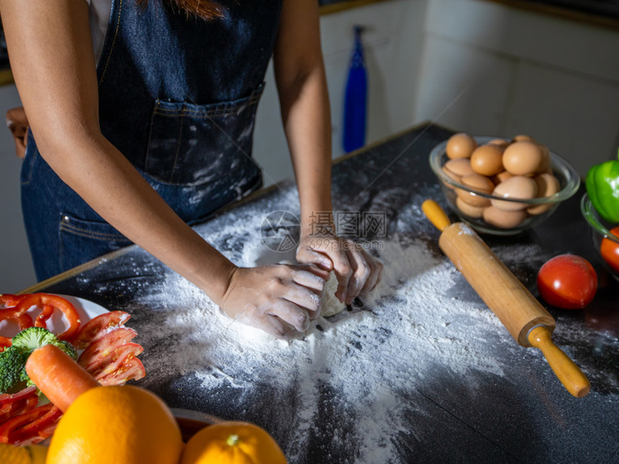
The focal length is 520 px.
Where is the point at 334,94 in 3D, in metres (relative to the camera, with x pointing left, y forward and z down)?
(-0.12, 2.52, -0.67)

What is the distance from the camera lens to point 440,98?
2.83 meters

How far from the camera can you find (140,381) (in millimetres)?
728

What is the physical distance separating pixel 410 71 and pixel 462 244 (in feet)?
6.94

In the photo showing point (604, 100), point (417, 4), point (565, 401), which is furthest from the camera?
point (417, 4)

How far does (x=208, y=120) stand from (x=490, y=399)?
713mm

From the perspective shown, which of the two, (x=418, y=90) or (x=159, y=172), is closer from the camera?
(x=159, y=172)

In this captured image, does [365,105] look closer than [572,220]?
No

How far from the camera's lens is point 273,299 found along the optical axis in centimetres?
79

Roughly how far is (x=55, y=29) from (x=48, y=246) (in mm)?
570

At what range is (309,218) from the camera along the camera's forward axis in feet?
3.36

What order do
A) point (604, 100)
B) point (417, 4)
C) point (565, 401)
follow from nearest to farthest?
1. point (565, 401)
2. point (604, 100)
3. point (417, 4)

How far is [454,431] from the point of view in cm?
67

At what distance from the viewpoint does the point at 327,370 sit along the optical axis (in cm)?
75

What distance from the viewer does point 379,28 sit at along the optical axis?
252 centimetres

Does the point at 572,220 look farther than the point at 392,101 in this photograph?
No

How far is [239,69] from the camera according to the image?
1028 millimetres

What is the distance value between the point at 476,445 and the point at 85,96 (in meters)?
0.71

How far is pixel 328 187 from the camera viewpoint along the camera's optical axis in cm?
108

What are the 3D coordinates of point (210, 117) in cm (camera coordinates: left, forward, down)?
(19, 103, -23)

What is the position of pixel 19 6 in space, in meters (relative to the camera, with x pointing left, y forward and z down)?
(0.37, 0.67, -0.29)

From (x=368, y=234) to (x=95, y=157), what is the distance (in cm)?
55

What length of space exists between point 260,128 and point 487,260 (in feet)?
5.27
